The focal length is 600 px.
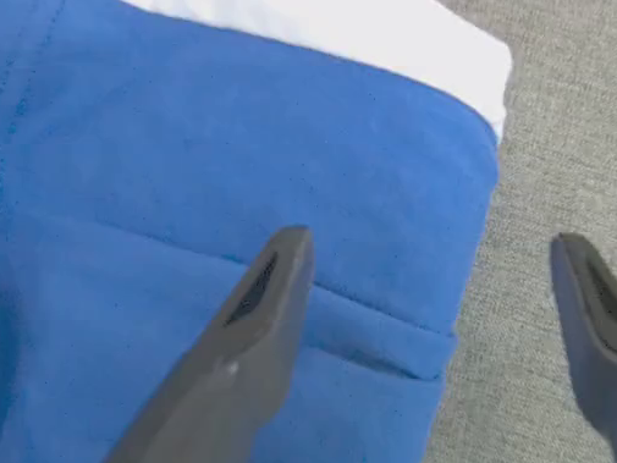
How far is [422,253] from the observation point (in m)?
0.142

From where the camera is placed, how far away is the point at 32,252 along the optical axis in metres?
0.149

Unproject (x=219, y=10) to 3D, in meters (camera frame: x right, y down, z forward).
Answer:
(-0.023, -0.058, 0.160)

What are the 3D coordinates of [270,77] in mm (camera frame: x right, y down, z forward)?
(-9, -39, 154)

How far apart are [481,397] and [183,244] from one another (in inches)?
3.44

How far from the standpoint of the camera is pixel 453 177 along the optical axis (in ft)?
0.478

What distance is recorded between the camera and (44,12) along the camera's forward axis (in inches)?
6.13

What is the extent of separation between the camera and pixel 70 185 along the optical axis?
0.497 ft

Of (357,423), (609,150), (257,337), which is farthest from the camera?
(609,150)

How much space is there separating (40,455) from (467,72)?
132mm

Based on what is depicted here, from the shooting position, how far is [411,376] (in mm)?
141

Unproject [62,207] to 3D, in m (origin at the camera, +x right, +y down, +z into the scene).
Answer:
(-0.056, -0.006, 0.151)

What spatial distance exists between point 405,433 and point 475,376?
0.035 metres

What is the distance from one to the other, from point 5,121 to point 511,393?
0.143 m

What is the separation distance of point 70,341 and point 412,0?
117mm

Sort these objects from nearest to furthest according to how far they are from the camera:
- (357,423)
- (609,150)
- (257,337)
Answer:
(257,337)
(357,423)
(609,150)

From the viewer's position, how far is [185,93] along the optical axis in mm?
155

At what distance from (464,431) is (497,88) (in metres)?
0.094

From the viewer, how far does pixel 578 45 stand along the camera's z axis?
0.163 m

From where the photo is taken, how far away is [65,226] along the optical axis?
0.150 metres

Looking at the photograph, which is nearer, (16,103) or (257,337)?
(257,337)

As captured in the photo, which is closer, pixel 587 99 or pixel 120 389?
pixel 120 389
